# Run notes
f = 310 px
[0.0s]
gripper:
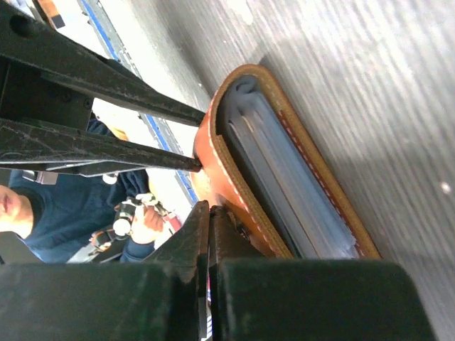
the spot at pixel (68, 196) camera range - 1044 millimetres
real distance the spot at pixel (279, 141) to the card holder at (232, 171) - 18 millimetres
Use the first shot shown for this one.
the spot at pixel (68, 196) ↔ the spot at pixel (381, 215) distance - 1135 millimetres
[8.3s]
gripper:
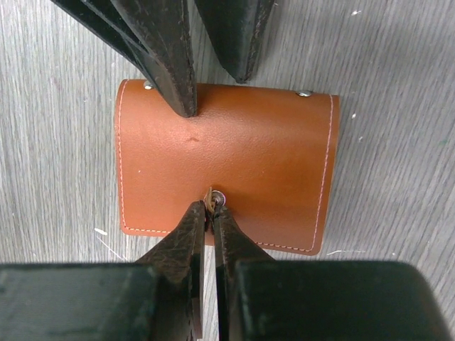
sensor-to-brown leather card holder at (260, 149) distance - 140 millimetres
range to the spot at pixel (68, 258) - 211 millimetres
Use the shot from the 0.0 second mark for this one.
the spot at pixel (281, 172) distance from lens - 95 millimetres
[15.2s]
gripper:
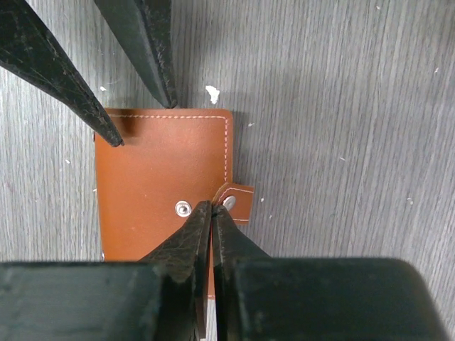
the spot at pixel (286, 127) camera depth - 175 millimetres
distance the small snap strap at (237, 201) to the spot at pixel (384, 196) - 90 millimetres
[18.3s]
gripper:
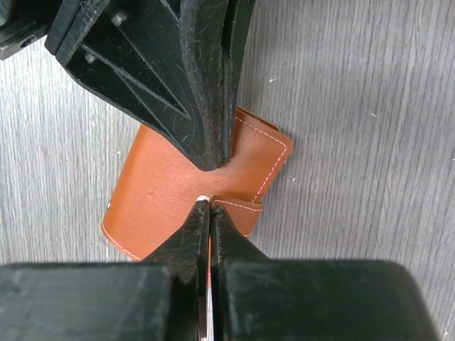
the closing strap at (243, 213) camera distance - 160 millimetres
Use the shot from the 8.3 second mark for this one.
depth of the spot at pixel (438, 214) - 160 millimetres
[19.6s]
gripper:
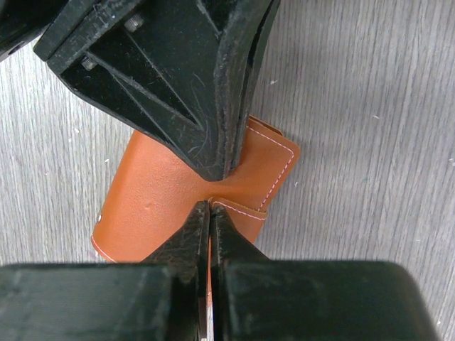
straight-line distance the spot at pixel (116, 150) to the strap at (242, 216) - 81 millimetres
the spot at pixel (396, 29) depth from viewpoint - 150 millimetres
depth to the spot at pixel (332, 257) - 185 millimetres
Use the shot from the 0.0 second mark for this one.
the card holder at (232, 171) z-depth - 101 millimetres
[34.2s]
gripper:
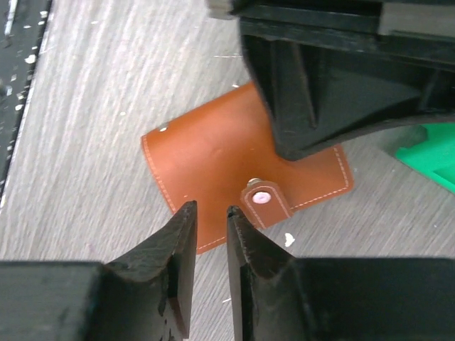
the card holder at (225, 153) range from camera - 170 millimetres
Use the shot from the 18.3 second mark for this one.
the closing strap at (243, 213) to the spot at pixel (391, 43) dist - 112 millimetres
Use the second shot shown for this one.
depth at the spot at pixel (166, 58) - 91 millimetres
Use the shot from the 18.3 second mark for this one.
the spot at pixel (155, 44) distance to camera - 105 millimetres
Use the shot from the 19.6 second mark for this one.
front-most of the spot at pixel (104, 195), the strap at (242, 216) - the strap at (242, 216)
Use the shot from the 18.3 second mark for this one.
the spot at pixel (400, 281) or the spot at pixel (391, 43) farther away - the spot at pixel (391, 43)
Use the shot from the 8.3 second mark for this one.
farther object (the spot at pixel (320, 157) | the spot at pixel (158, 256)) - the spot at pixel (320, 157)
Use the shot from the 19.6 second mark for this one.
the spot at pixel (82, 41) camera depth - 82 millimetres
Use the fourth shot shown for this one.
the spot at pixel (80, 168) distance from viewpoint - 199 millimetres
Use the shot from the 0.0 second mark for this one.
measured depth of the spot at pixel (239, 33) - 93 millimetres
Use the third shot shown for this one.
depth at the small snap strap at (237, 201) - 159 millimetres
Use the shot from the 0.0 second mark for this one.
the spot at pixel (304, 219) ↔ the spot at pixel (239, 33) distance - 60 millimetres
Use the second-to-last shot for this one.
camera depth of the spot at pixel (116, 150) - 173 millimetres
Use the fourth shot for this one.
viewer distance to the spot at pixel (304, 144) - 172 millimetres
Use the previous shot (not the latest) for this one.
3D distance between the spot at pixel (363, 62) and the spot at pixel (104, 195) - 159 millimetres
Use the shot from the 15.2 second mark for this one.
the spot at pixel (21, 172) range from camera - 185 millimetres
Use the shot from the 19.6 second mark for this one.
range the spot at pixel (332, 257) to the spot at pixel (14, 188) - 198 millimetres
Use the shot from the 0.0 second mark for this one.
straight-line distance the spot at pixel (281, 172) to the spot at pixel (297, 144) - 10 millimetres
